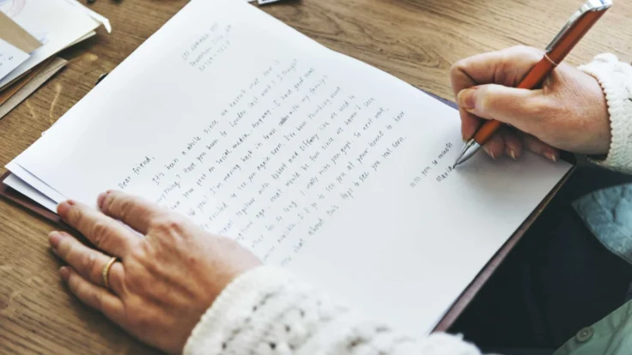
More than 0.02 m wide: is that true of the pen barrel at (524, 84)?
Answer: No.
